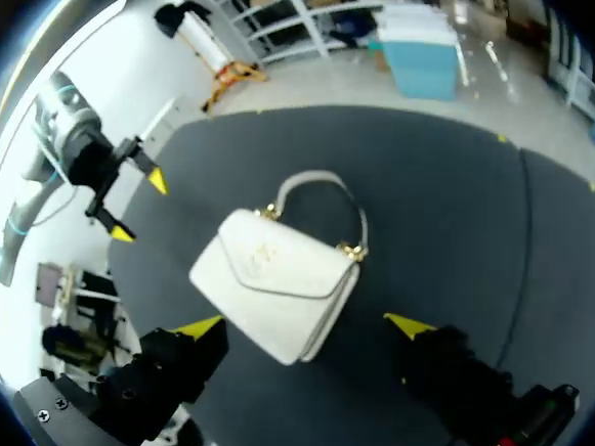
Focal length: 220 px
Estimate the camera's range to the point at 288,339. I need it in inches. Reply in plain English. The range from the camera to the point at 288,339 is 7.7in.
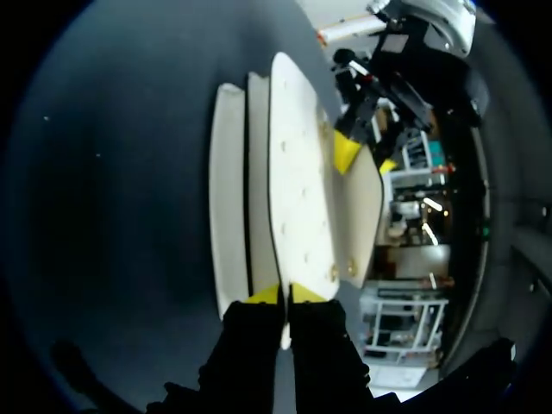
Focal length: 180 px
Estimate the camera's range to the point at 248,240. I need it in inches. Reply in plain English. The range from the camera to the point at 248,240 is 5.4in.
